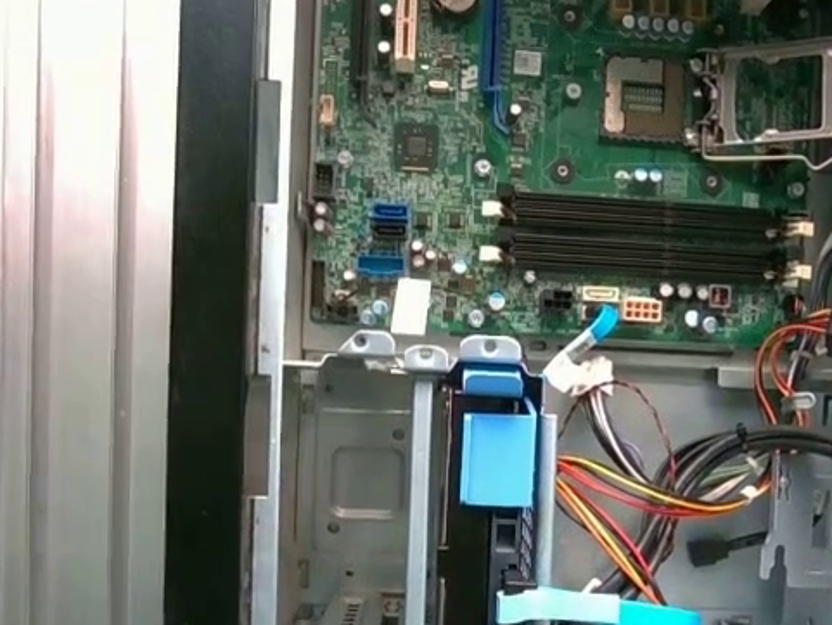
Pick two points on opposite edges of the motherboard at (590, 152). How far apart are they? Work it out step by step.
Real span: about 24.1 cm
Edge pixels: (315, 139), (806, 163)
Span in pixels = sqrt((806 - 315)^2 + (163 - 139)^2) = 492 px
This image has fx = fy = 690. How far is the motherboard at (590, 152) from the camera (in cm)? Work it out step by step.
Depth = focal length * real span / span in pixels = 690 * 24.1 / 492 = 33.8 cm
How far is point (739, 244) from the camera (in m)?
0.337
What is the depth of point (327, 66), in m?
0.320
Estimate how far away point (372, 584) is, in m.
0.344
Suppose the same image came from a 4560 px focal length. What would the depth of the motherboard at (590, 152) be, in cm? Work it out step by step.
Depth = focal length * real span / span in pixels = 4560 * 24.1 / 492 = 223.4 cm
